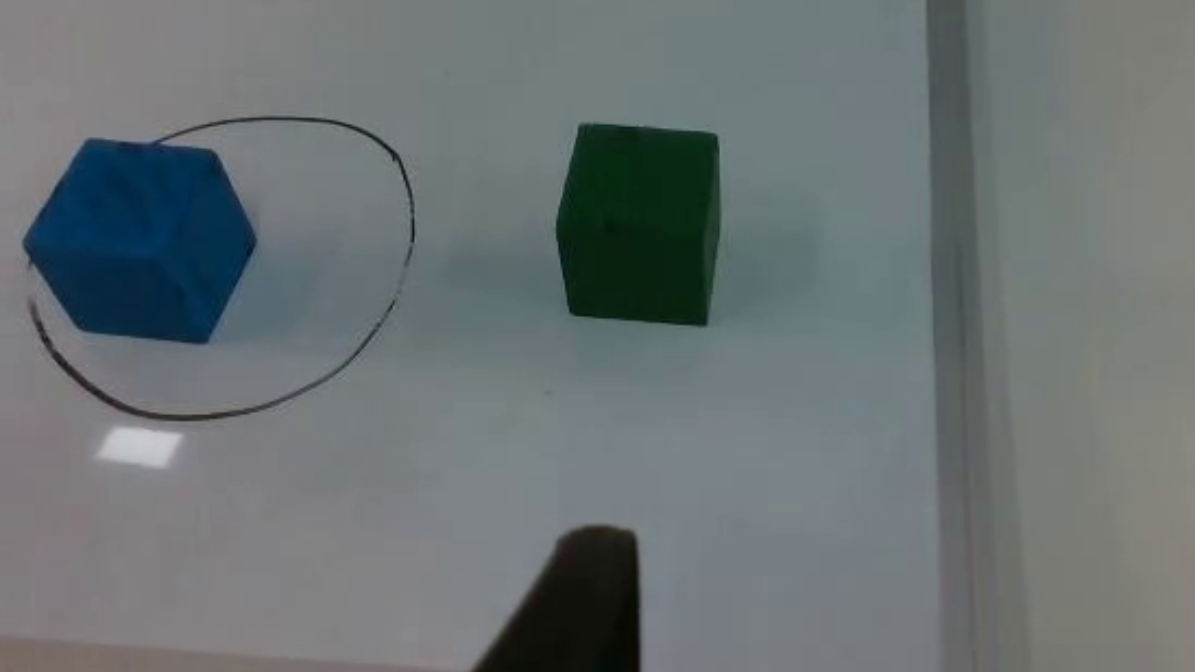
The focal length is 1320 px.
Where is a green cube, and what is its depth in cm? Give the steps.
Position in the image: (637, 223)
Endpoints: (630, 319), (646, 127)
Apparent size = √((646 - 630)² + (319 - 127)²) = 193 px
Actual size ≈ 6.7 cm
Distance = focal length · actual size / apparent size = 1320 · 6.7 / 193 = 45.8 cm
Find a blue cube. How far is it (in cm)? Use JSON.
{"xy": [142, 241], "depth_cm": 43.9}
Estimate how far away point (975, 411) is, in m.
0.443
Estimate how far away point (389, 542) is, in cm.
42.2
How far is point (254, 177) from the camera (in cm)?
52.9
